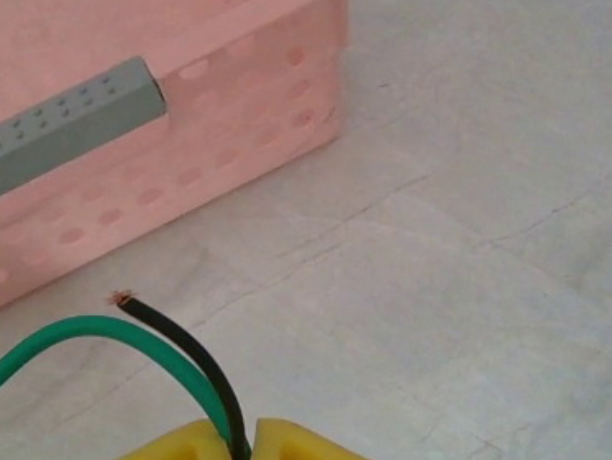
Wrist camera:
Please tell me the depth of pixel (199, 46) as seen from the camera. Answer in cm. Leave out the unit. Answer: 16.1
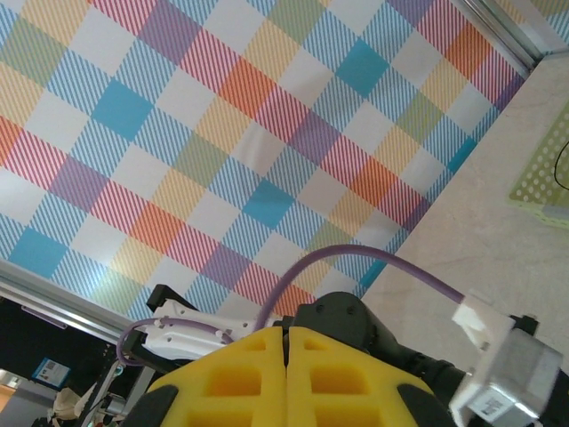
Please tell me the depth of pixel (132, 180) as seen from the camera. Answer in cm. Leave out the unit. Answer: 70.7
